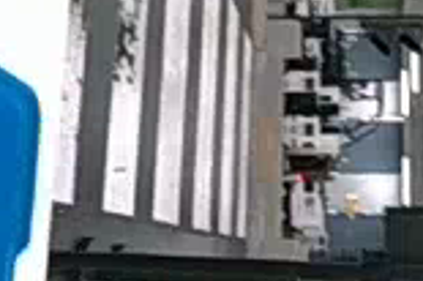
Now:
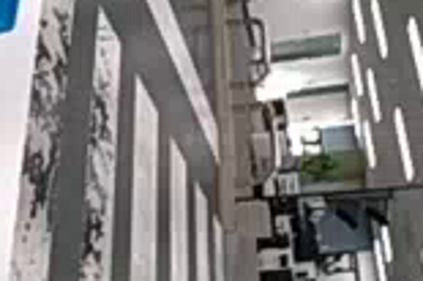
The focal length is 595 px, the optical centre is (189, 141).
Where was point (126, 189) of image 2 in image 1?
out of view
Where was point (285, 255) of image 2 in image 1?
[311, 78]
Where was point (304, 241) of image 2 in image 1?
[332, 66]
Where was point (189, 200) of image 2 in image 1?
[222, 13]
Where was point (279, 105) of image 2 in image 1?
out of view
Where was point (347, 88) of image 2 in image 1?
out of view
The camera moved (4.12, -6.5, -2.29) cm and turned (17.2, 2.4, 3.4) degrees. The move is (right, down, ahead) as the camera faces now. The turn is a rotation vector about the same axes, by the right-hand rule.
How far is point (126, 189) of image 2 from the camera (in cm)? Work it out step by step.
Same point in image 1: out of view, so can't triangulate
Depth by eye ≈ 364.4 cm
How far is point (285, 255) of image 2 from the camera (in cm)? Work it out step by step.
Same point in image 1: (311, 78)
Lens distortion: small
Without the rotation = (311, 78) rotated by (-17.2, -2.4, -3.4) degrees = (288, 252)
Shift in x = 288 − 285 = 3 px, too small to triangulate
Depth by eye ≈ 979.8 cm
